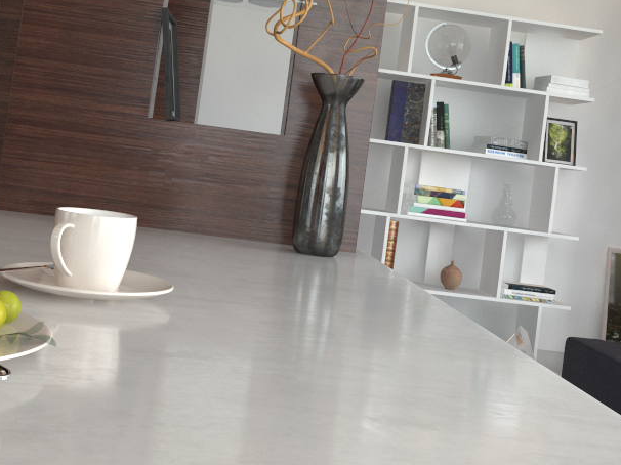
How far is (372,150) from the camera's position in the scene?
485 centimetres

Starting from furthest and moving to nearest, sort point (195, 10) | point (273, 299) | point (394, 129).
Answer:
point (394, 129)
point (195, 10)
point (273, 299)

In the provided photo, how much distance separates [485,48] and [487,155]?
2.18 feet

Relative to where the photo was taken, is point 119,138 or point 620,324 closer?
point 119,138

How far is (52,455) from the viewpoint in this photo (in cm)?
48

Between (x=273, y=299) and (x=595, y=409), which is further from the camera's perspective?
(x=273, y=299)

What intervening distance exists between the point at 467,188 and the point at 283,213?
3177mm

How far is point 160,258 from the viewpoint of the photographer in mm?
1349

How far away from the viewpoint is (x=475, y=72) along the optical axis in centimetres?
487

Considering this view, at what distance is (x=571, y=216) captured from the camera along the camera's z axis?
16.4 ft

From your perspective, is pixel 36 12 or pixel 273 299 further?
pixel 36 12

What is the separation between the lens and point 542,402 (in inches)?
29.6

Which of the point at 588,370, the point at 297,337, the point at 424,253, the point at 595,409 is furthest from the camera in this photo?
the point at 424,253

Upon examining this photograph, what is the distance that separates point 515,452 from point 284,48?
14.1ft

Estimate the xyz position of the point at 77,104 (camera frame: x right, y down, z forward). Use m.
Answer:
(-0.46, -0.25, 1.78)

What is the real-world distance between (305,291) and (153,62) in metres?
0.78

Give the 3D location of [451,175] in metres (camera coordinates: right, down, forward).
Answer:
(0.76, -0.31, 4.87)

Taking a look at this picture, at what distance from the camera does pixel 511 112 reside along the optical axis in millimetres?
4914

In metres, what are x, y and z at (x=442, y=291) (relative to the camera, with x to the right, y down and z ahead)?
(0.66, 0.29, 4.64)

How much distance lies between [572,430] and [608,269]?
4.58 meters

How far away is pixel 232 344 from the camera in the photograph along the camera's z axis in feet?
2.66

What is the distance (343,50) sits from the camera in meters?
1.69

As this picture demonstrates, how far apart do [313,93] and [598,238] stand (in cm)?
358
